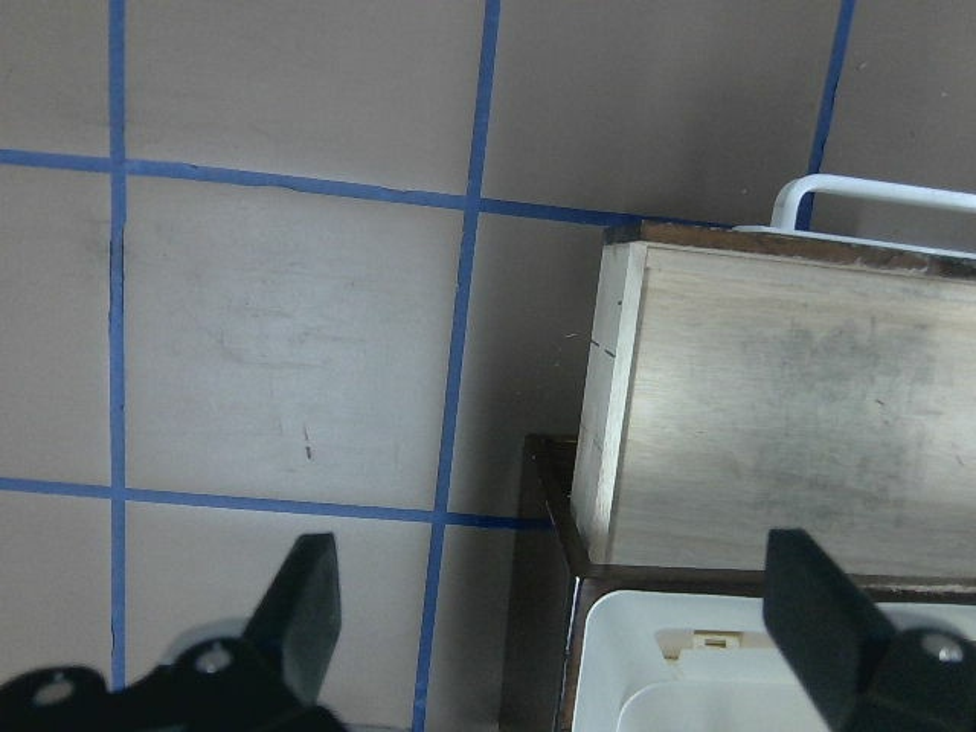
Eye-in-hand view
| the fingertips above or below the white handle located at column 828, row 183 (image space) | Below. |
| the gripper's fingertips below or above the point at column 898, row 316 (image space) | Below. |
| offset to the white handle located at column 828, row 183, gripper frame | 14.9 cm right; 8.6 cm up; 22.5 cm forward. |
